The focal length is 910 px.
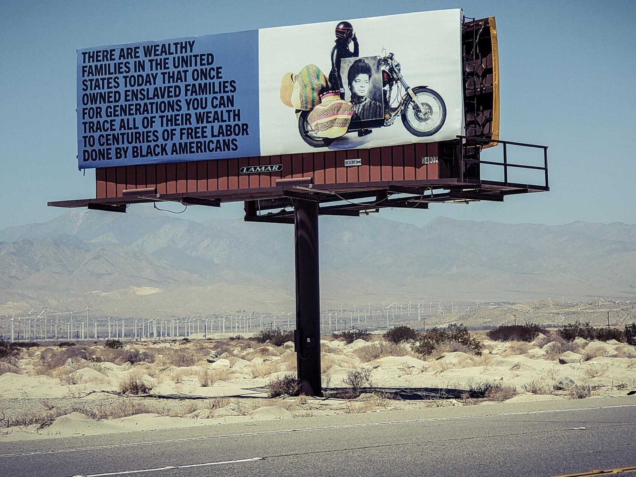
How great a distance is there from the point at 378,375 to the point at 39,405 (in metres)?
12.8

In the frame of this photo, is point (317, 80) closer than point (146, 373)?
Yes

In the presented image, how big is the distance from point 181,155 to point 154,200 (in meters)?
1.36

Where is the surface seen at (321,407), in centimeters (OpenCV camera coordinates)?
(9, 390, 2114)

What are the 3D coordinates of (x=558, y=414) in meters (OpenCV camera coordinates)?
(4.63, 3.39, 17.67)

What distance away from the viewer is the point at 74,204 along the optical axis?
24.2 meters

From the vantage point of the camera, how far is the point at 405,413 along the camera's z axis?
19.3 metres

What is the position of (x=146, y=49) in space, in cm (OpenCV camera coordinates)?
(-457, -504, 2432)

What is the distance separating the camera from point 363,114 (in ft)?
73.8

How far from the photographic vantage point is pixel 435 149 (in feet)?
71.5

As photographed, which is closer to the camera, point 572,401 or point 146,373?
point 572,401

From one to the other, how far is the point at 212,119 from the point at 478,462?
14.0m

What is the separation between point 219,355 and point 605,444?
37.2 metres

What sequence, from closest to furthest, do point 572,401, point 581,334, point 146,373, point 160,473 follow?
point 160,473 < point 572,401 < point 146,373 < point 581,334

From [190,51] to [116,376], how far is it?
541 inches

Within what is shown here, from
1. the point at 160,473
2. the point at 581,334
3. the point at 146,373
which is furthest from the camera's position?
the point at 581,334

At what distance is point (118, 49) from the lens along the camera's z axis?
80.8ft

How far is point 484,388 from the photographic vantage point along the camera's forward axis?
24.6m

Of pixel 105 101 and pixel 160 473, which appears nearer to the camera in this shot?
pixel 160 473

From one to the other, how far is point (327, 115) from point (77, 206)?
7343mm

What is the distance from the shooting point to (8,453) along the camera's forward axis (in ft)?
46.4

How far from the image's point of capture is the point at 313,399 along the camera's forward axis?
22766 mm

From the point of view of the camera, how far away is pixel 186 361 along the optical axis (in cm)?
4190
